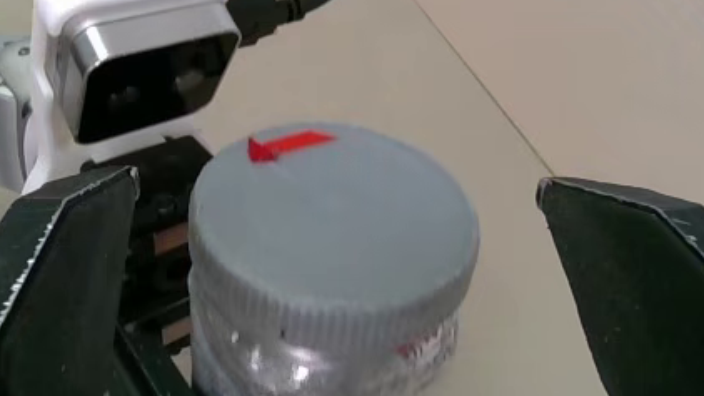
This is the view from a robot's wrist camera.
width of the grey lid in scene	4.6 centimetres
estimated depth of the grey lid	10.3 centimetres
